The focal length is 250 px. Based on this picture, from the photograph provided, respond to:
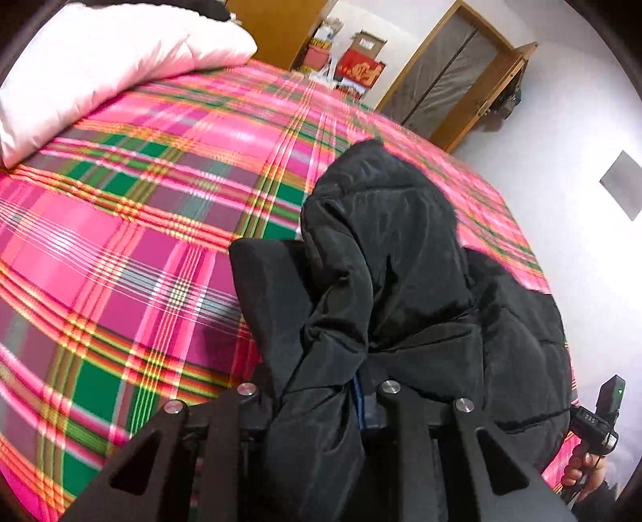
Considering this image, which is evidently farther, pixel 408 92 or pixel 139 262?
pixel 408 92

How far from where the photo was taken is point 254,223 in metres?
0.24

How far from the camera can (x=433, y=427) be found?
0.209 feet

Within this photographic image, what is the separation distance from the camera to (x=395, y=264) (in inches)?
4.99

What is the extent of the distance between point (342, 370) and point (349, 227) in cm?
6.7

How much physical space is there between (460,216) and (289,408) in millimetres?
639

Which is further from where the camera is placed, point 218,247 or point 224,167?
point 224,167

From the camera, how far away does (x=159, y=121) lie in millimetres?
267

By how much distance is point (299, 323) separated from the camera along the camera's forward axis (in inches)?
4.26

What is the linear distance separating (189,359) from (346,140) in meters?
0.52

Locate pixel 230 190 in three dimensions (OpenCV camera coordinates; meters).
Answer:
(-0.097, -0.095, 0.253)

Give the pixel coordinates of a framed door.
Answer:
(454, 80)

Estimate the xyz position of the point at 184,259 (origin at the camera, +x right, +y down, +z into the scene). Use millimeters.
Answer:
(-114, -13, 190)

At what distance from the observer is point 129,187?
0.635ft

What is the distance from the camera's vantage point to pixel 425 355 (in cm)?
11.3

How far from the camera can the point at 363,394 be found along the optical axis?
0.259ft

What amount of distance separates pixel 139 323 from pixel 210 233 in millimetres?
107

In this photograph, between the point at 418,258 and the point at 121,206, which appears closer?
the point at 418,258

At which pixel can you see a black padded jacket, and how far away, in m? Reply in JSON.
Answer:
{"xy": [401, 281], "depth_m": 0.126}
